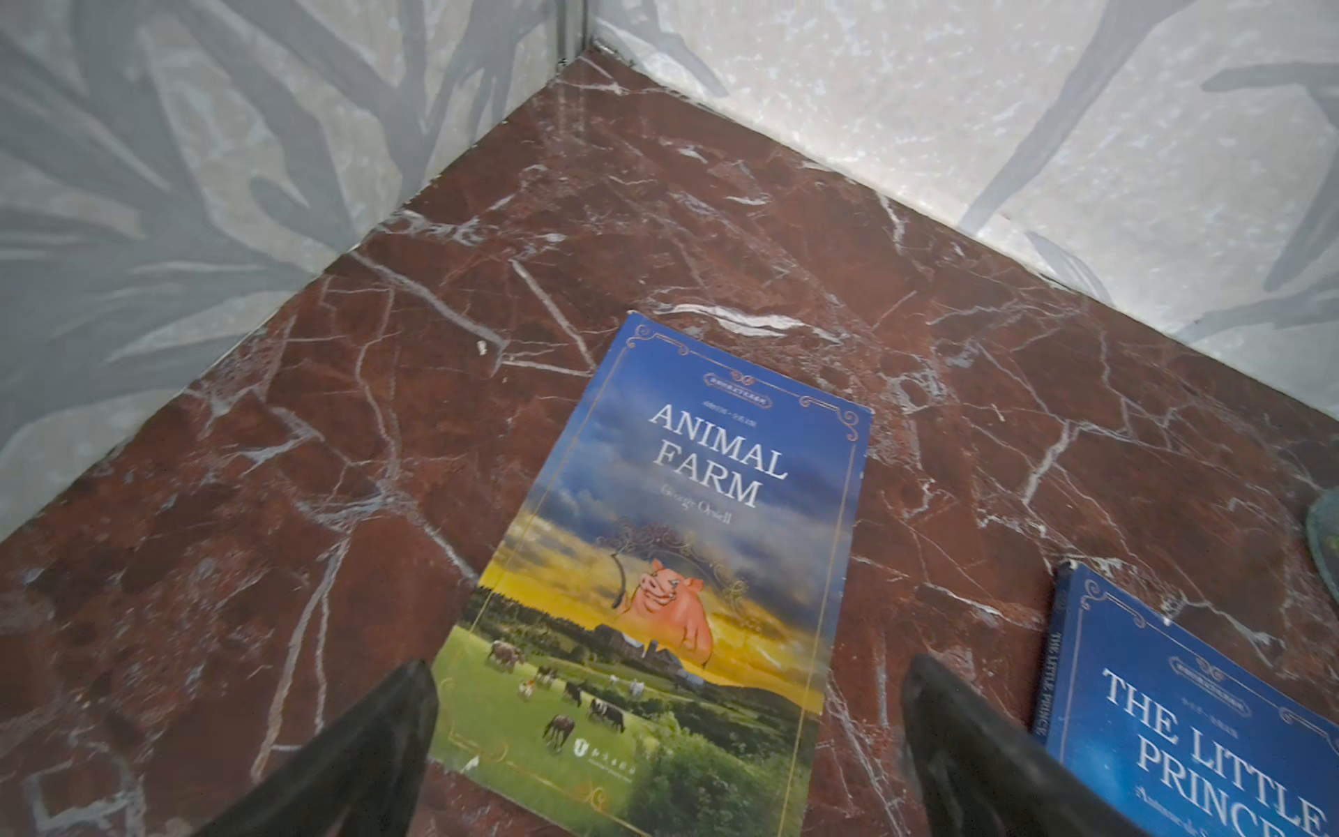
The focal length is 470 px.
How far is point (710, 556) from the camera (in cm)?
21.7
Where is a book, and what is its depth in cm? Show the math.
Position in the image: (630, 669)
Opposite edges: (506, 532), (828, 665)
Size in pixels = √((828 - 506)² + (665 - 532)²) = 348 px
Physical size ≈ 14.7 cm
Distance from the camera = focal length · physical size / size in pixels = 470 · 14.7 / 348 = 19.9 cm
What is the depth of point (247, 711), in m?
0.175
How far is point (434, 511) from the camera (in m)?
0.220
